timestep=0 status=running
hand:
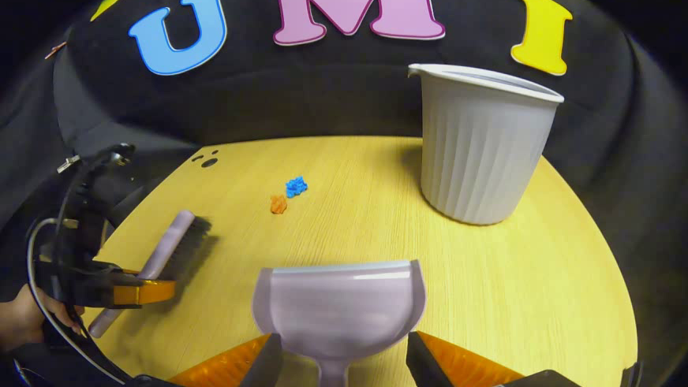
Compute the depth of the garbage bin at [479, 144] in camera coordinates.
27.6 cm.

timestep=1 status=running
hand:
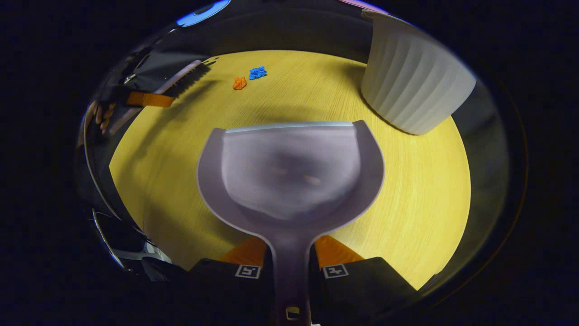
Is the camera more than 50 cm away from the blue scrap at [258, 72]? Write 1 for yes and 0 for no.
0

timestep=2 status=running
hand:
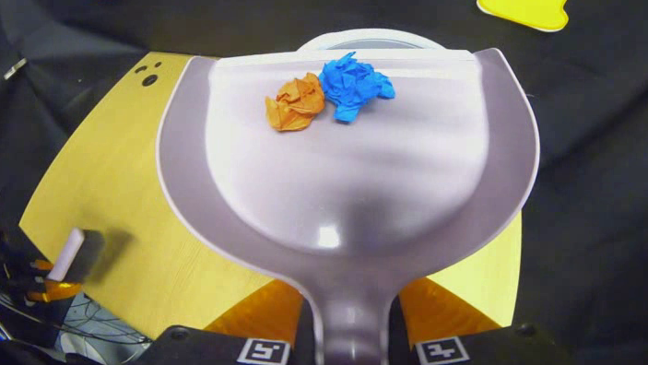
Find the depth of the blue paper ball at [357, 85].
15.7 cm.

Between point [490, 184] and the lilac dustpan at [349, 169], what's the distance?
7.7 cm.

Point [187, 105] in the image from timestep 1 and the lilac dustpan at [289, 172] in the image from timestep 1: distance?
32.1 cm.

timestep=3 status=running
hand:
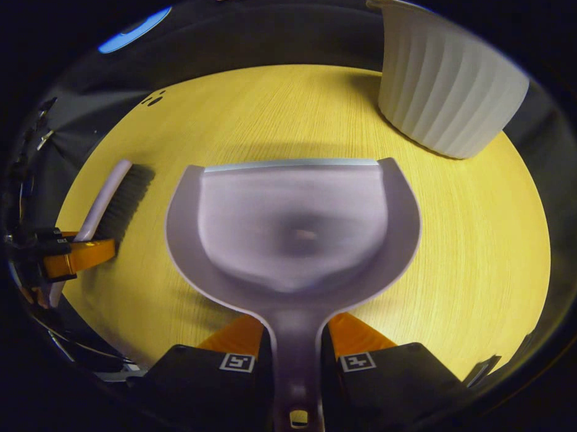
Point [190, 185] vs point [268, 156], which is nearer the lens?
Point [190, 185].

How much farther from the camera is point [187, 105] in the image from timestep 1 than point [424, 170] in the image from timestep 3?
6.9 cm.

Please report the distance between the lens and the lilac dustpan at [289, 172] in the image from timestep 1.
16.2 cm.

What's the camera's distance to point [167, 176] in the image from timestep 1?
18.5 cm.

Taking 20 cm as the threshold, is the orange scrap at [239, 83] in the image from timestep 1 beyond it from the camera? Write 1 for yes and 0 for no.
1

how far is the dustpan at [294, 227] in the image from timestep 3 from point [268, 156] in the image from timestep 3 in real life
10.1 cm.

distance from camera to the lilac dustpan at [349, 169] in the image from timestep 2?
16.2 cm.

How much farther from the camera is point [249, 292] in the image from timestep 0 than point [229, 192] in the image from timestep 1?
13.6 cm.

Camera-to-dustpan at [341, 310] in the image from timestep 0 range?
25.5 cm.

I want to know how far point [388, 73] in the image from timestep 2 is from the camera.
16.7 cm.

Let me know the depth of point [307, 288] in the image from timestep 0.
28.0 cm.

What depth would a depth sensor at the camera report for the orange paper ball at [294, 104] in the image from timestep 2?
16.6 cm.

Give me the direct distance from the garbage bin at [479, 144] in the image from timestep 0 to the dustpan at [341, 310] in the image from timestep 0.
27.9 cm.

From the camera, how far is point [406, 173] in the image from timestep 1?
16.3 cm.

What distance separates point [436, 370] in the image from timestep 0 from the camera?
8.4 cm.

